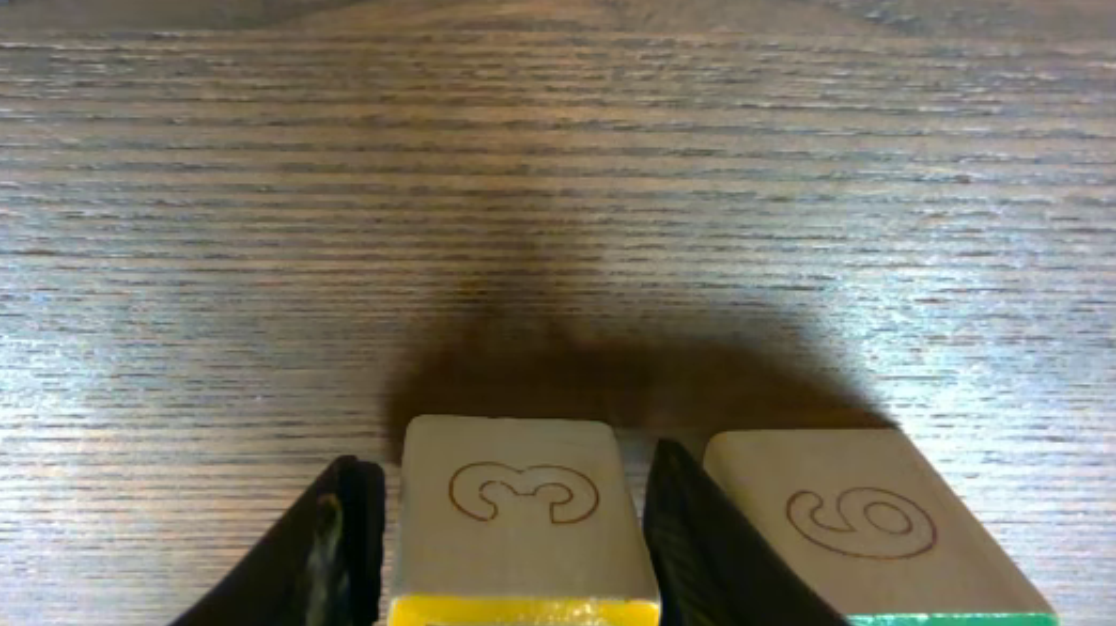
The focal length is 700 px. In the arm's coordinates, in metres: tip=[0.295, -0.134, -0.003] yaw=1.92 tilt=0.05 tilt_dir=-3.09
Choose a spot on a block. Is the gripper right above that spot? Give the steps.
Block: at (522, 556)
Going straight down, the gripper lands at: (480, 492)
Offset right in the image ≈ 0.005 m
Offset up in the image ≈ 0.006 m (measured in the arm's xy plane; from this camera angle, the point appears below the landing spot)
Image right, in the arm's axes = (cos(yaw), sin(yaw)) = (cos(1.92), sin(1.92)) = (-0.342, 0.940)
Image up, in the arm's axes = (-sin(yaw), cos(yaw)) = (-0.940, -0.342)
Move = offset right · image right + offset up · image up = 0.005 · (-0.342, 0.940) + 0.006 · (-0.940, -0.342) = (-0.007, 0.003) m
Goal = tip + move = (0.295, -0.134) + (-0.007, 0.003) = (0.288, -0.131) m
Length of the move = √((-0.007)² + 0.003²) = 0.008 m
Lined up (within 0.02 m)? 0.008 < 0.02, so yes
